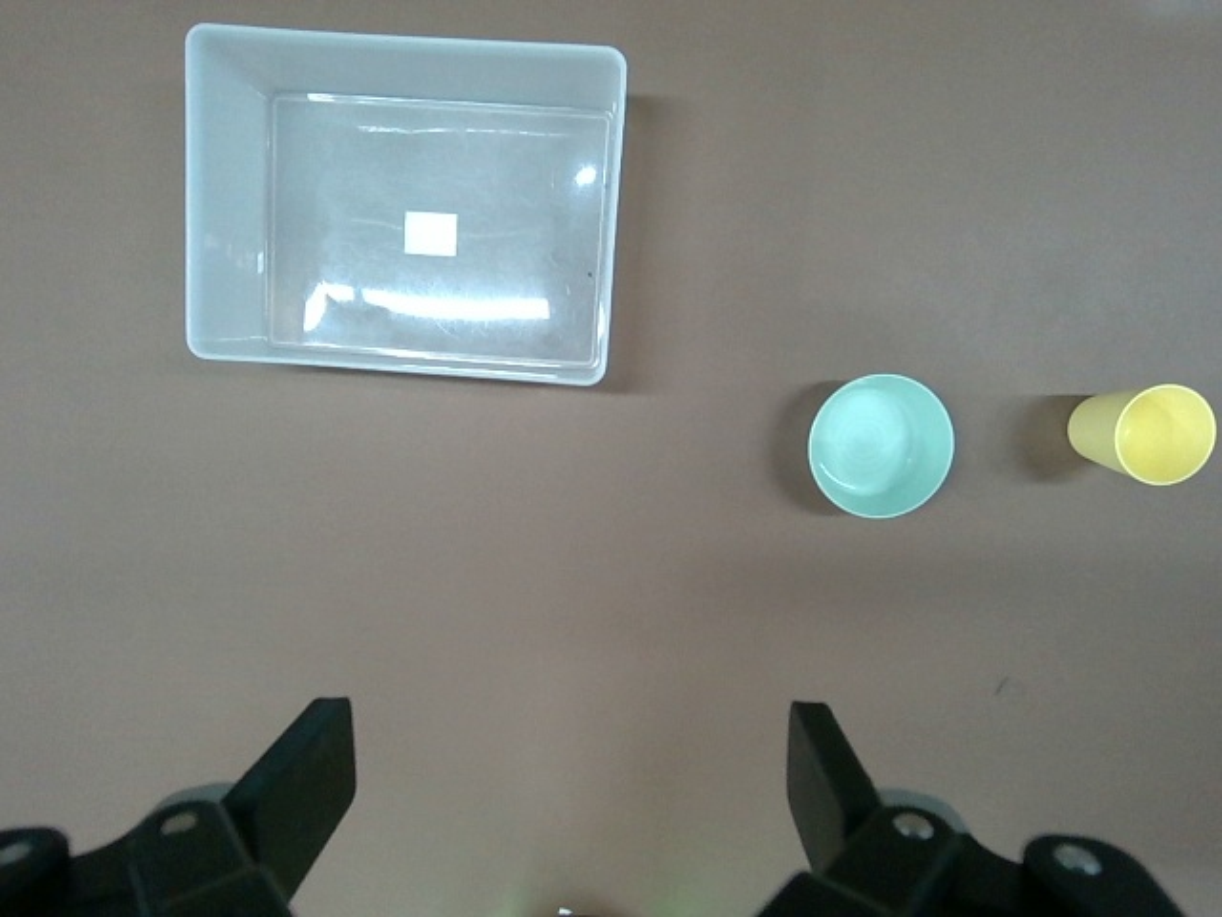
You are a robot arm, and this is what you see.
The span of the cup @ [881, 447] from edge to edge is 0.119 meters.
